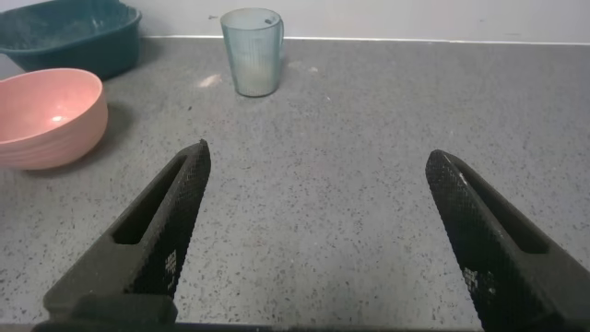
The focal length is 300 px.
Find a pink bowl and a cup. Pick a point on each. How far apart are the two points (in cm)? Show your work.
Pink bowl: at (53, 113), depth ≈ 39.1 cm
Cup: at (251, 67), depth ≈ 43.3 cm
Gap across the image ≈ 26.5 cm
Depth gap = 43.3 − 39.1 = 4.2 cm
Straight-line distance = √(gap across the image² + depth gap²) = √(26.5² + 4.2²) = 26.8 cm
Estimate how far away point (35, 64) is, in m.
0.411
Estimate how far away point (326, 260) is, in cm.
28.1
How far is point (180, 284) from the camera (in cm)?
26.3
